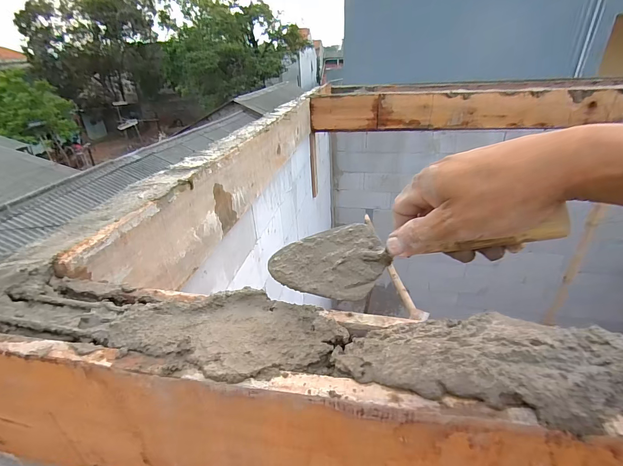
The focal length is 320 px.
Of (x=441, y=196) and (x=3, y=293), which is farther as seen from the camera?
(x=3, y=293)

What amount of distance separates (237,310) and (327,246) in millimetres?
119

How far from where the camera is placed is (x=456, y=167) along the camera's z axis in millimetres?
225

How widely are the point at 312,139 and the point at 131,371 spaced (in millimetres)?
2004

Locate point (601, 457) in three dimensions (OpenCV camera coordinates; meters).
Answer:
(0.195, 0.151, 0.218)

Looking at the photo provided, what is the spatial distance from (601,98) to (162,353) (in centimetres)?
224.6

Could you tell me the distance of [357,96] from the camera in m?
1.90

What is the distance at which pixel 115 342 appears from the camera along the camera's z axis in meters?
0.30

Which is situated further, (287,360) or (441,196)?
(287,360)

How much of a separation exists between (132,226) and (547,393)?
56.2 centimetres

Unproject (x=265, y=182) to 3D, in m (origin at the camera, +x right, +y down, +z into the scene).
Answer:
(-0.174, -0.194, 1.236)

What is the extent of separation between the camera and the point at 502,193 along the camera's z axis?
201mm

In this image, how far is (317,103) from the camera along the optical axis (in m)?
1.96

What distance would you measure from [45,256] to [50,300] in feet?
0.32

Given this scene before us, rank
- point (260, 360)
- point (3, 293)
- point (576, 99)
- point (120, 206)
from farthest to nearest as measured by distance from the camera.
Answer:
point (576, 99), point (120, 206), point (3, 293), point (260, 360)

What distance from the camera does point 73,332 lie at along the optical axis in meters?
0.33

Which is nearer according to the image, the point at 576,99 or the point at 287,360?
the point at 287,360

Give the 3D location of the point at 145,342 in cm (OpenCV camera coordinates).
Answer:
(-14.6, 9.6, 28.5)

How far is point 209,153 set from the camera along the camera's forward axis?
0.93m

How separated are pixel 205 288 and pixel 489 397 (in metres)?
0.72

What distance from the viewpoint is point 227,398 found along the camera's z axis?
26.0cm

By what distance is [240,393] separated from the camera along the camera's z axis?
25.4 cm

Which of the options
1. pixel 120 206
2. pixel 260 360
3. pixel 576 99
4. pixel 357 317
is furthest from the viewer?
pixel 576 99
